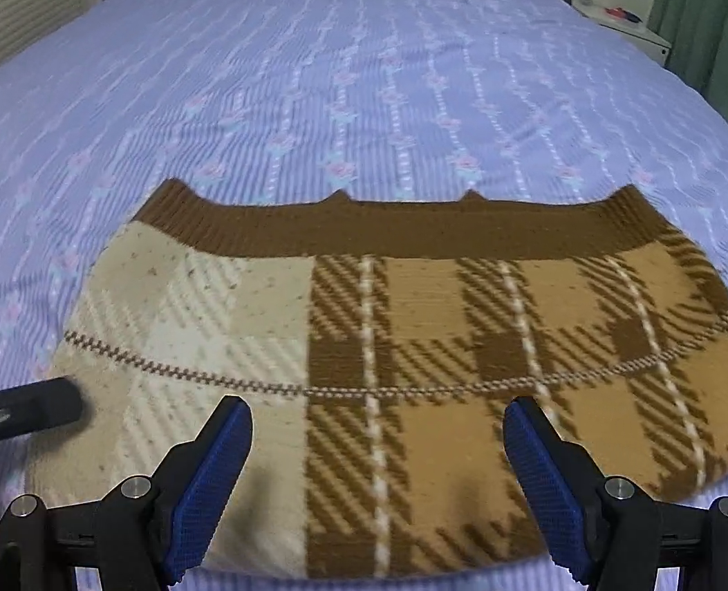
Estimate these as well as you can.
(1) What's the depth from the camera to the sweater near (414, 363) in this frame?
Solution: Around 201 millimetres.
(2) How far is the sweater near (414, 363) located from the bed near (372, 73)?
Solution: Straight line: 359 millimetres.
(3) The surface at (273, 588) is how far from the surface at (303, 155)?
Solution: The distance is about 301 millimetres.
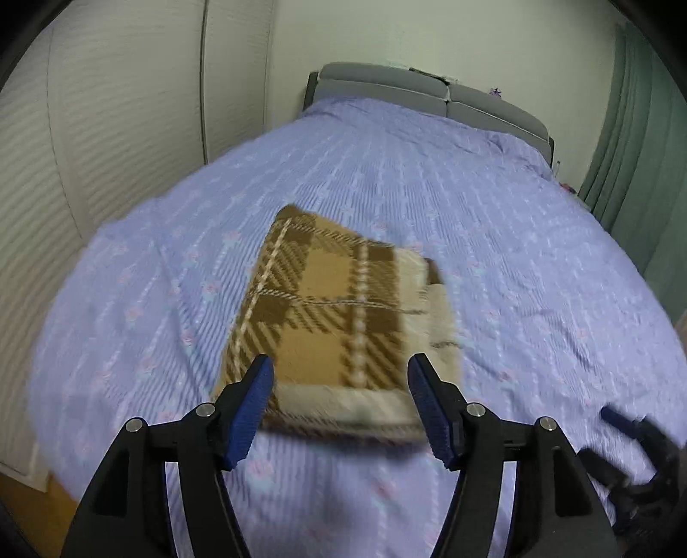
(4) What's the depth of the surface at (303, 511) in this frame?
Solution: Around 152 millimetres.
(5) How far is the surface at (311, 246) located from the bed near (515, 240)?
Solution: Straight line: 422 millimetres.
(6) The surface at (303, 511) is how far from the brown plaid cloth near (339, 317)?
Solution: The distance is about 161 millimetres.
